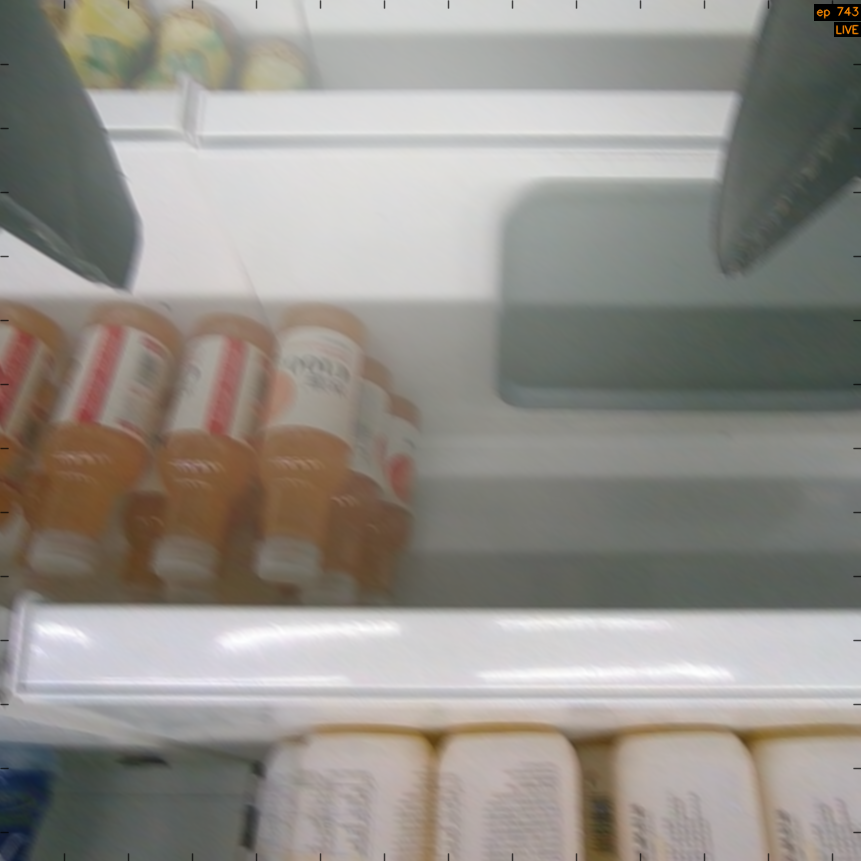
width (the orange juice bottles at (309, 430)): 58 mm.
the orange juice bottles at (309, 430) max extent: 198 mm.
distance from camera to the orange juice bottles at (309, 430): 475 mm.
